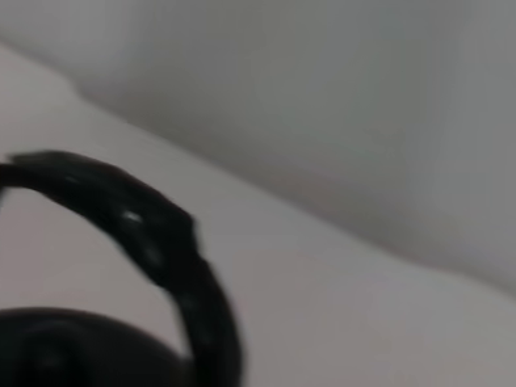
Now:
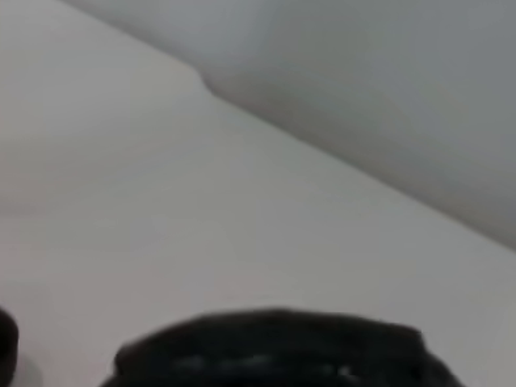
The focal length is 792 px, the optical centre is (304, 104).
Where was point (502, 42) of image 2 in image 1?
[344, 59]
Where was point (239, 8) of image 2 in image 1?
[110, 22]
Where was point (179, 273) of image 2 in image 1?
[38, 246]
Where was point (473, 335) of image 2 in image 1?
[305, 303]
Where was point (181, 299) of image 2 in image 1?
[40, 267]
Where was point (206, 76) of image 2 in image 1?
[74, 86]
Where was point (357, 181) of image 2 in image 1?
[213, 181]
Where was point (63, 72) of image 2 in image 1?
out of view
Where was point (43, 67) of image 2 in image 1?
out of view
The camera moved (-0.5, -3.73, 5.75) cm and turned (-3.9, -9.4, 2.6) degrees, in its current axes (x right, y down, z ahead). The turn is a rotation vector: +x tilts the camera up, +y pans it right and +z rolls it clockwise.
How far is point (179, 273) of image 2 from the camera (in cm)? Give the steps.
Same point in image 1: (38, 246)
Lens distortion: small
Corrected for the turn = (38, 246) rotated by (3.9, 9.4, -2.6) degrees = (183, 195)
Parallax in y = 195 - 273 = -78 px
Pixels from centre = 195 - 104 = 91 px
Depth = (focal length · move down - pixels from centre · move ahead) / parallax = (792 · (-3.73) - 91 · 5.75) / (-78) = (-2954.16 - 523.25) / (-78) = -3477.41 / (-78) = 44.6 cm
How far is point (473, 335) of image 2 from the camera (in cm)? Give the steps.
Same point in image 1: (305, 303)
Lens distortion: small
Corrected for the turn = (305, 303) rotated by (3.9, 9.4, -2.6) degrees = (443, 246)
Parallax in y = 246 - 335 = -89 px
Pixels from centre = 246 - 104 = 142 px
Depth = (focal length · move down - pixels from centre · move ahead) / parallax = (792 · (-3.73) - 142 · 5.75) / (-89) = (-2954.16 - 816.5) / (-89) = -3770.66 / (-89) = 42.4 cm
